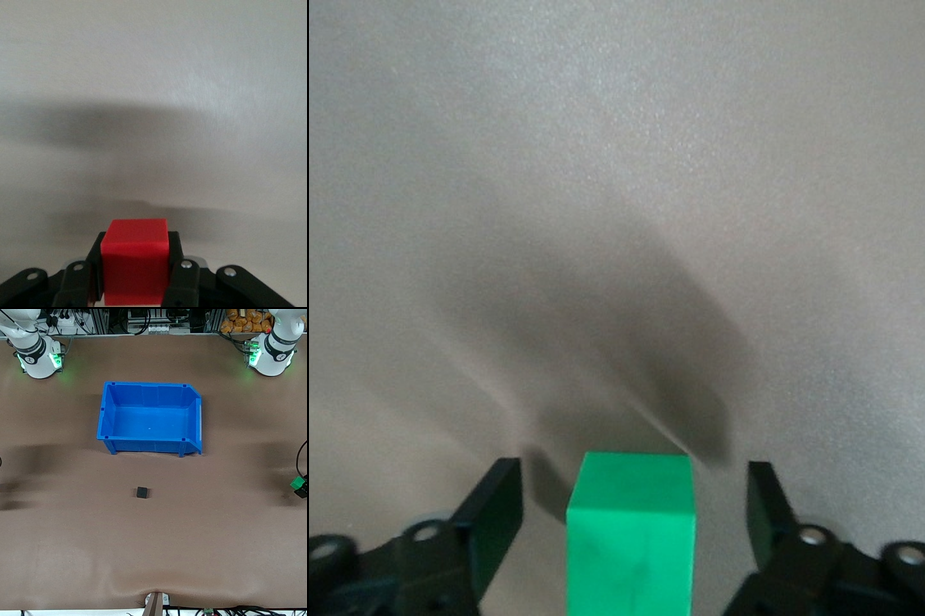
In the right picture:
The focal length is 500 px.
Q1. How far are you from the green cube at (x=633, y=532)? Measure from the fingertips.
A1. approx. 43 millimeters

